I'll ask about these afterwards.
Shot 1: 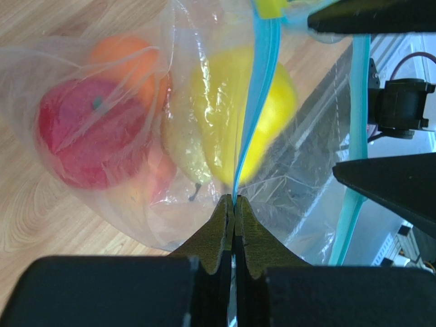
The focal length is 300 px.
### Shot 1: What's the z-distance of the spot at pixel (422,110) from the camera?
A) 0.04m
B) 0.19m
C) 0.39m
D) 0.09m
C

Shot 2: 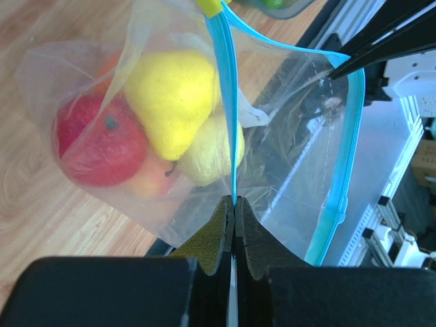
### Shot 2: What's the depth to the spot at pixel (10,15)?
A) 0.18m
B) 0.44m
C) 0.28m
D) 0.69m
C

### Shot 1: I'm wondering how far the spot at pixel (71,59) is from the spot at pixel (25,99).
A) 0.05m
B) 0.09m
A

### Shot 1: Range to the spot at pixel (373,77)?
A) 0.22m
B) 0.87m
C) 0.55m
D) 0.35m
C

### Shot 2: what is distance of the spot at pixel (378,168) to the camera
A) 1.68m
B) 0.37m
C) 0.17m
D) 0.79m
D

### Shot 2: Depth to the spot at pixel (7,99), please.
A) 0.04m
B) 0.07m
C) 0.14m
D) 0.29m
D

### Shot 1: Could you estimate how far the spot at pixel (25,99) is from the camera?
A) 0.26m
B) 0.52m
A

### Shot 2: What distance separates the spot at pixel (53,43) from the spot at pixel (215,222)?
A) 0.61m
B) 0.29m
B

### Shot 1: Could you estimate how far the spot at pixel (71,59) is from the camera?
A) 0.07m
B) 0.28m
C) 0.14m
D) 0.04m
B

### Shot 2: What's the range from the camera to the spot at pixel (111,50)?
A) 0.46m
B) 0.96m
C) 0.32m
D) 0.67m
C

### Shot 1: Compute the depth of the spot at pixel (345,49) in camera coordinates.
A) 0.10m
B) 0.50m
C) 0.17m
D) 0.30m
B

